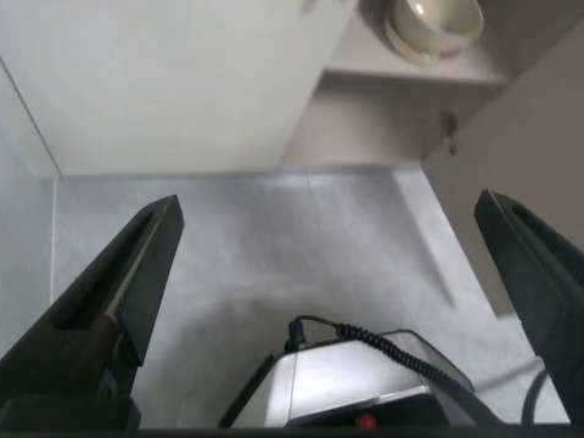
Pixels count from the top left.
Guess how far the surface at column 477, row 287 is from the lens. Round it. Write numbers in words. One hundred one centimetres
Guess how far the surface at column 566, row 77 is from the lens. Round it. Write numbers in words. Sixty-one centimetres
Guess how far the surface at column 425, row 358 is from the lens. Round it. Write numbers in words. Sixty-three centimetres
Guess how far the surface at column 323, row 177 is from the lens. Round it. Write numbers in words. Ninety-eight centimetres
Guess how far the surface at column 382, row 68 is from the lens. Round it. Write numbers in words. Sixty centimetres
